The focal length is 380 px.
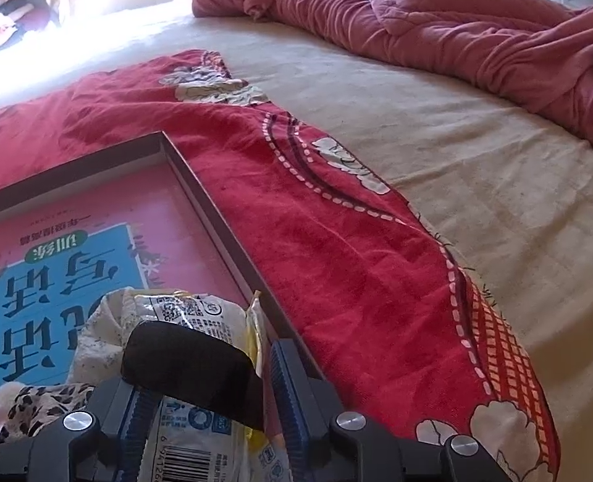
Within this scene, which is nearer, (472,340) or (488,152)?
(472,340)

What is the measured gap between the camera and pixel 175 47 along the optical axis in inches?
26.93

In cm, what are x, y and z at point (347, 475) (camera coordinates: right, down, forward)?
(1.3, 4.9, 7.0)

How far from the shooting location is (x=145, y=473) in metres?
0.093

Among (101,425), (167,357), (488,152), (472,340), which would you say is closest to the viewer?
(101,425)

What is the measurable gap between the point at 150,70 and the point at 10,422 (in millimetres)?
565

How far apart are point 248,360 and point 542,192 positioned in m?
0.290

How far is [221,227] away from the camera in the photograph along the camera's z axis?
212 millimetres

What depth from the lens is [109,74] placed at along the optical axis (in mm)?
543

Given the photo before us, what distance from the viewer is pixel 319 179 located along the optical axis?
0.268m

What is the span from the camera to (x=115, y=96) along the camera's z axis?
0.439 m

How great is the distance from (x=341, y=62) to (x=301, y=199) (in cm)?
38.7

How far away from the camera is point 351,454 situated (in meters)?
0.075

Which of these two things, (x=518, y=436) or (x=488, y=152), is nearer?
(x=518, y=436)

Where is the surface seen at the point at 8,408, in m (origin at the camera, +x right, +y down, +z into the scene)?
(-0.112, 0.069, 0.109)

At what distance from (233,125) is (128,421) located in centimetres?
29.4

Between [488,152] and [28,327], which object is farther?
[488,152]

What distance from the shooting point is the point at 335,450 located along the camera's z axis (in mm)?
77

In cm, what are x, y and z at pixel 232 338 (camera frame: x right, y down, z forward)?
(-2.3, 3.5, 13.4)

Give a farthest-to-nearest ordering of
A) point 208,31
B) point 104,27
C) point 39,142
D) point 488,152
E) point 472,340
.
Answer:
point 104,27 → point 208,31 → point 39,142 → point 488,152 → point 472,340

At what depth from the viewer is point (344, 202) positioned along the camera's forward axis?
0.822ft

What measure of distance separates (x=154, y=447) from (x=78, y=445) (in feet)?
0.135

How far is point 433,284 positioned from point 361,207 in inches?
2.85
